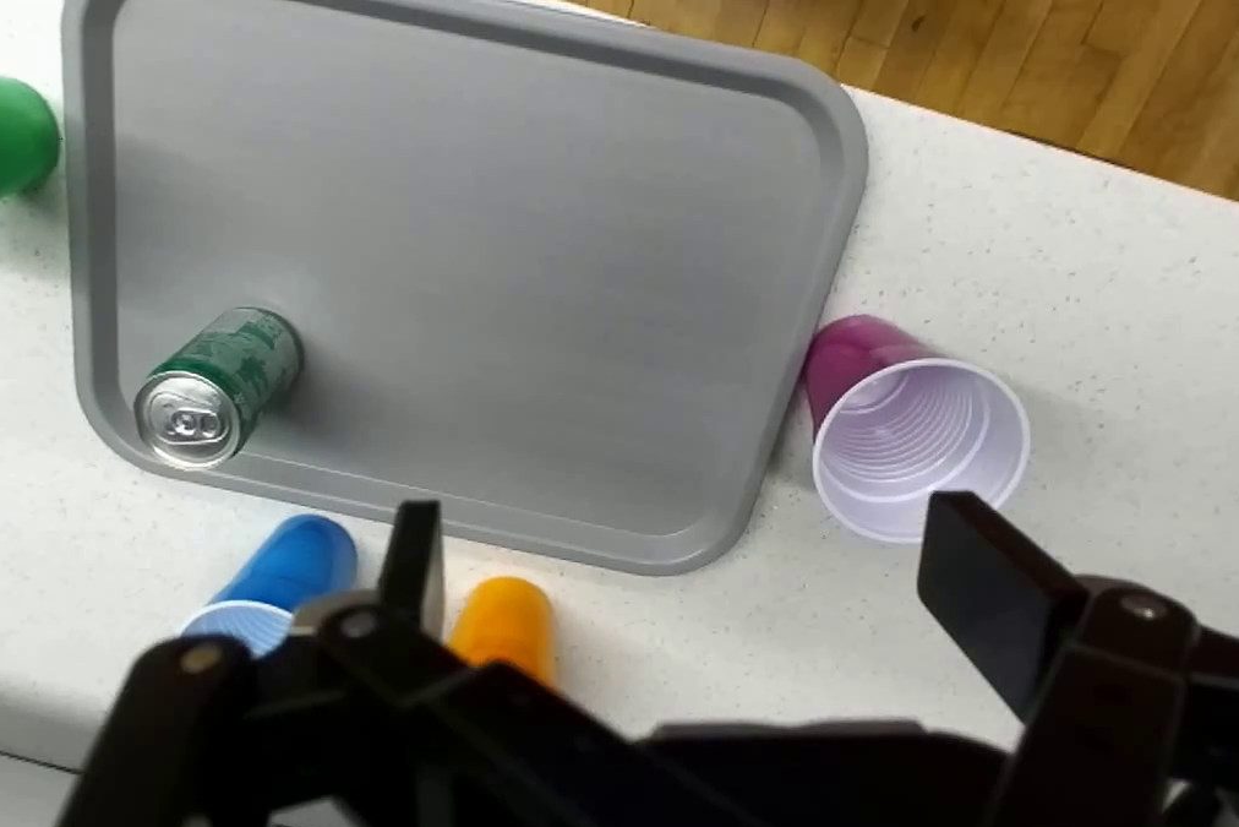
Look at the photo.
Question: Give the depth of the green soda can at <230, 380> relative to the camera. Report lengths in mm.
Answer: Roughly 439 mm from the viewpoint.

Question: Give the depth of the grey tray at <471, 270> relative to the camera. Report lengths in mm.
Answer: Roughly 501 mm from the viewpoint.

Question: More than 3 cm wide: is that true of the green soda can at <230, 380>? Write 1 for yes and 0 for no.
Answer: 1

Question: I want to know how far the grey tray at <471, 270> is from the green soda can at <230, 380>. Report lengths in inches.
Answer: Roughly 5.8 in.

